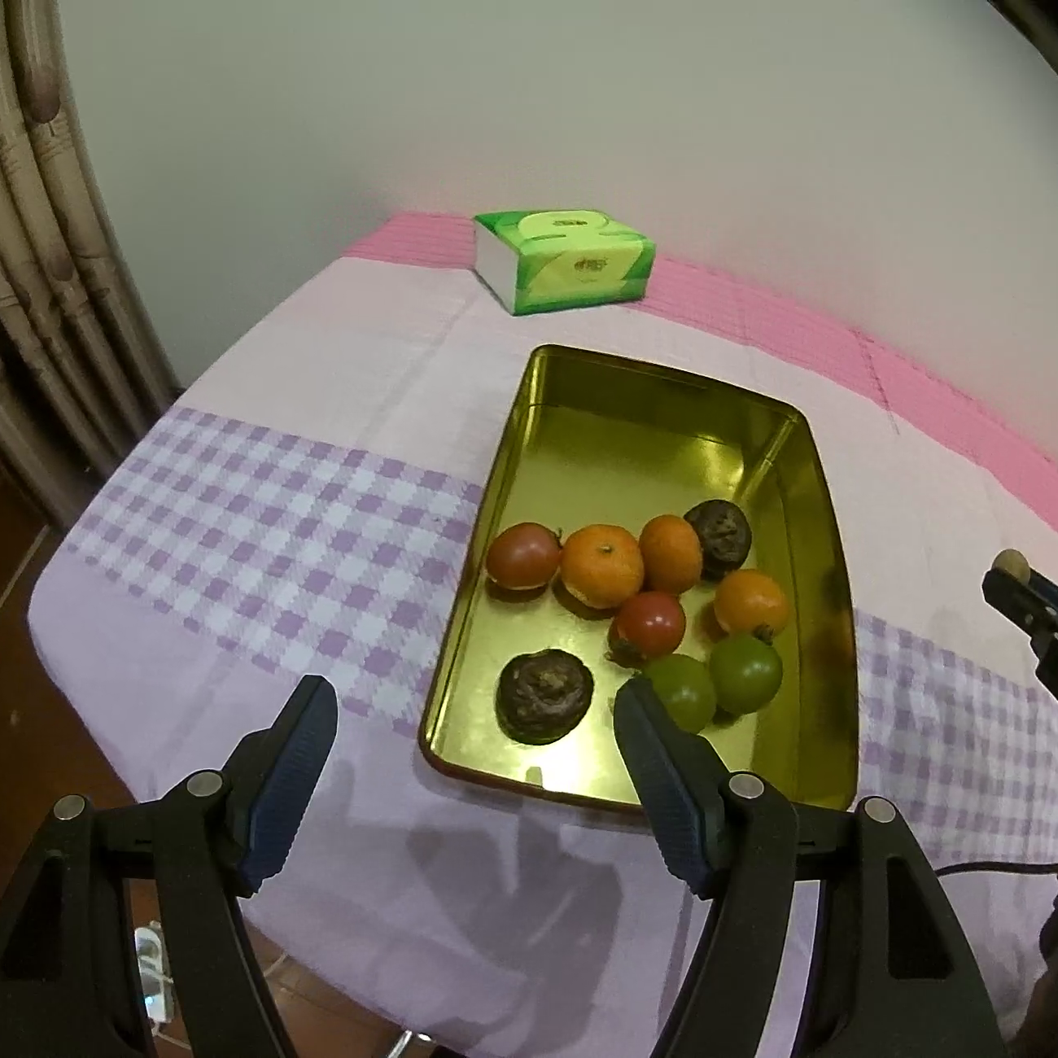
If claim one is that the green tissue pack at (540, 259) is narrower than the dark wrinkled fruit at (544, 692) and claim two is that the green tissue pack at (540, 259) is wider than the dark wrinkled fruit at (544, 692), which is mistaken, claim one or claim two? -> claim one
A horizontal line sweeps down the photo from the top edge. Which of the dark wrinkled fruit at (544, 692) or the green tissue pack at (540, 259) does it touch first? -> the green tissue pack
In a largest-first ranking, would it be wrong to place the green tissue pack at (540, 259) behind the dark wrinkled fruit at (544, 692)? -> yes
